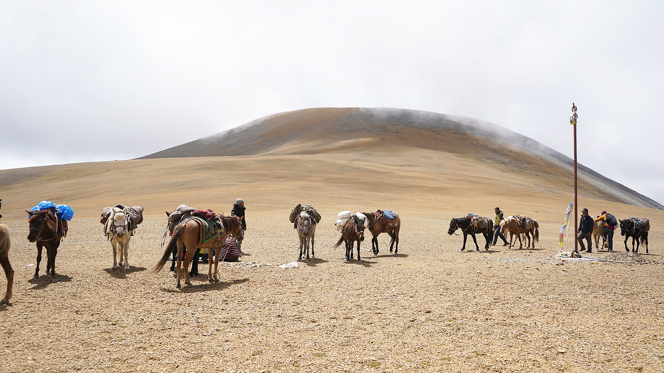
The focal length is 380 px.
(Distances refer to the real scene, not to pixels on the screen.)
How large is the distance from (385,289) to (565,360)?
15.6 feet

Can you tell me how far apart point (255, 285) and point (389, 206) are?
29.2 metres

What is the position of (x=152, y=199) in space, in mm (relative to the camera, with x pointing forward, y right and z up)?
(39219, -18507, -1305)

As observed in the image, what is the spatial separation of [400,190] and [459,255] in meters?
32.9

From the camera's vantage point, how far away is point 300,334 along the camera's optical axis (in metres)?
6.65

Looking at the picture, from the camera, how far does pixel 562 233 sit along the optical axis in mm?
16422

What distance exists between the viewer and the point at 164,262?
377 inches

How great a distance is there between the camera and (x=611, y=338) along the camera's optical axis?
21.2ft

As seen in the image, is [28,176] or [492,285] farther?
[28,176]

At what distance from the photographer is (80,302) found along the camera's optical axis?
27.0ft

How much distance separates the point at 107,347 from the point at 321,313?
3790 mm

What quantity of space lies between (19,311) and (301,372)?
625cm

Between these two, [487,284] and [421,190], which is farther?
[421,190]

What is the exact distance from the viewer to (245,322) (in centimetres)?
723

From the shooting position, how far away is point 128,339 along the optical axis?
6344mm

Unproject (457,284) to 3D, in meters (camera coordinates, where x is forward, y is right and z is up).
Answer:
(10.30, 3.42, -2.67)

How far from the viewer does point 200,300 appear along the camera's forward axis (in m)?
8.59

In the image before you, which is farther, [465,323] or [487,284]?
[487,284]

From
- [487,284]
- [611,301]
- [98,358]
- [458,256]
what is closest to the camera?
[98,358]

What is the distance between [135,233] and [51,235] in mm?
12886

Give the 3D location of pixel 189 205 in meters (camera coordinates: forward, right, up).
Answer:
(36.38, -13.67, -1.79)

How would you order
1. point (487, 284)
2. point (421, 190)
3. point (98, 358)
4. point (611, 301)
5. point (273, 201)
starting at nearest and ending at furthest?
point (98, 358)
point (611, 301)
point (487, 284)
point (273, 201)
point (421, 190)

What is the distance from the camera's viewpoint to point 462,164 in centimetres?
7850
